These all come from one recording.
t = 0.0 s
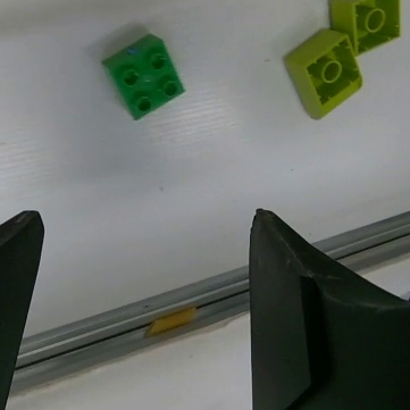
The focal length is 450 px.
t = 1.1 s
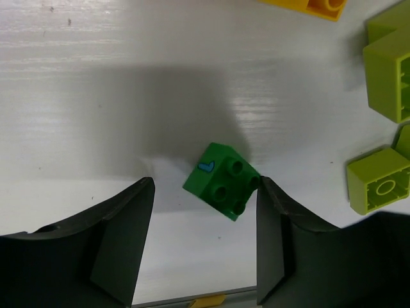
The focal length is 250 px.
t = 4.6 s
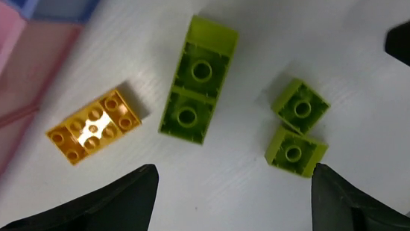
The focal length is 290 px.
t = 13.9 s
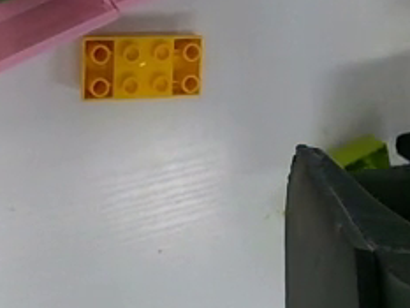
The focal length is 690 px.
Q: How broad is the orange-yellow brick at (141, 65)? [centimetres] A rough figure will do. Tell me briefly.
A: 3 cm
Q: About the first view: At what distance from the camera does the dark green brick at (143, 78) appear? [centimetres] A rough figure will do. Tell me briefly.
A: 23 cm from the camera.
